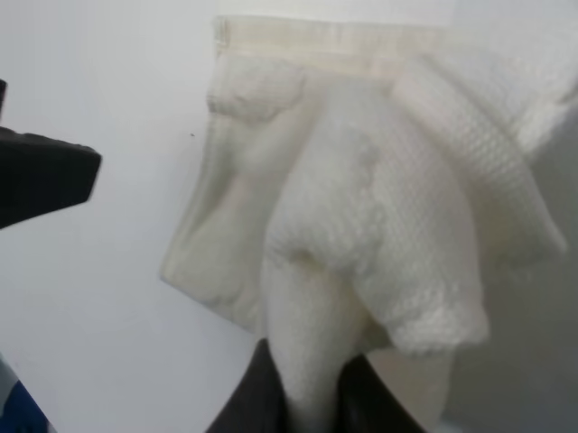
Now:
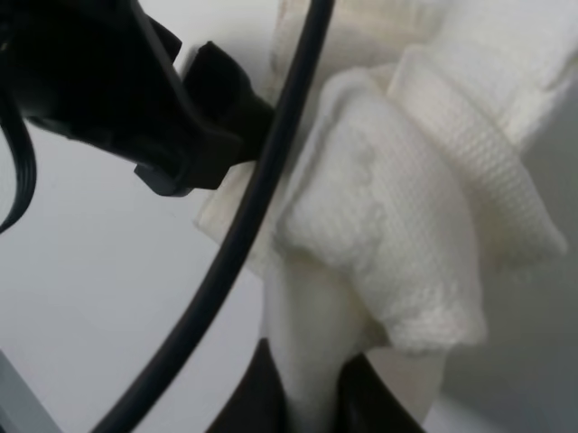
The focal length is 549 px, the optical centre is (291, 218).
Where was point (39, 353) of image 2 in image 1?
[70, 402]
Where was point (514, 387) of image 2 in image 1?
out of view
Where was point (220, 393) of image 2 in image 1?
out of view
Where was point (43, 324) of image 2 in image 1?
[72, 372]
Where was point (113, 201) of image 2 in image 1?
[128, 243]
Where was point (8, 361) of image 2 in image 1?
[43, 410]
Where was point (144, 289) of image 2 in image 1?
[164, 335]
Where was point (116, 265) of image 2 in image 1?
[135, 310]
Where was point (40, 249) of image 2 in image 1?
[64, 295]
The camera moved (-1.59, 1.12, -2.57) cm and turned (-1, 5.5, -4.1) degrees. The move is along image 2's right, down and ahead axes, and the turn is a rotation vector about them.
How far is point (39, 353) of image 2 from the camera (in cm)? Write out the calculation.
In image 1: (70, 402)
Lens distortion: small
Corrected for the turn = (70, 402) rotated by (1, -5.5, 4.1) degrees = (-5, 381)
Parallax in x = -5 − 39 = -44 px
Pixels from centre = -5 − 291 = -296 px
Depth = (focal length × move right − pixels from centre × move ahead) ÷ parallax = (549 × (-1.59) − (-296) × (-2.57)) ÷ (-44) = (-872.91 − 760.72) ÷ (-44) = -1633.63 ÷ (-44) = 37.1 cm
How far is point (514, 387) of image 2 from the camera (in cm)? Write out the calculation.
In image 1: out of view, so can't triangulate
Depth by eye ≈ 20.0 cm
